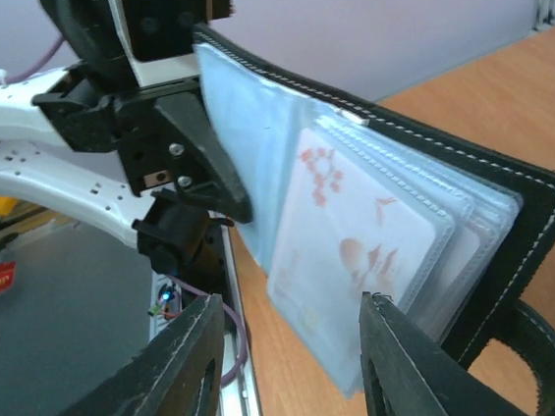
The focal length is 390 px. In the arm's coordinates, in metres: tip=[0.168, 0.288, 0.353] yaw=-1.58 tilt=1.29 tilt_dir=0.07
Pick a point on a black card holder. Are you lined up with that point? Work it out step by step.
Black card holder: pixel (550, 195)
Where the gripper would land if lowered straight down: (341, 397)
Gap right in the picture ≈ 0.066 m
Gap up in the picture ≈ 0.017 m
Picture right, in the arm's axes = (cos(yaw), sin(yaw)) = (cos(-1.58), sin(-1.58)) = (-0.009, -1.000)
Picture up, in the arm's axes = (-sin(yaw), cos(yaw)) = (1.000, -0.009)
Move = gap right * picture right + gap up * picture up = 0.066 * (-0.009, -1.000) + 0.017 * (1.000, -0.009) = (0.016, -0.066) m
Target = tip + move = (0.168, 0.288) + (0.016, -0.066) = (0.184, 0.222) m
Distance to move = sqrt(0.016^2 + (-0.066)^2) = 0.068 m
Lined up (within 0.02 m)? 0.068 >= 0.02, so no
